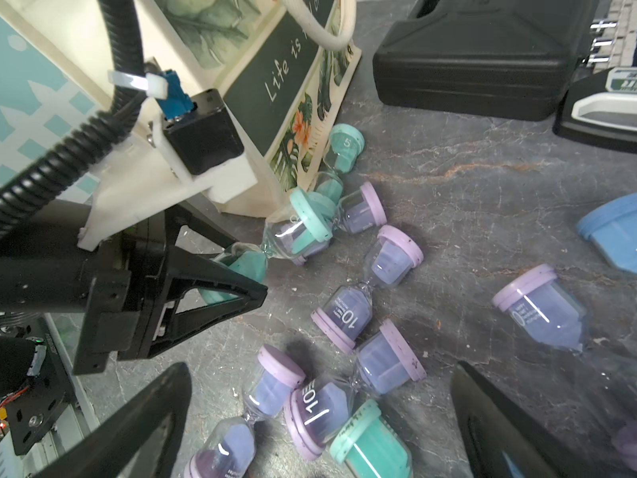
camera depth of the canvas bag at <260, 83> (cm):
23.0
camera-to-point at <282, 422> distance (cm):
23.0
the point at <374, 186> minus the point at <221, 137> depth (cm):
16.9
lens-to-point at <359, 22> distance (cm):
46.8
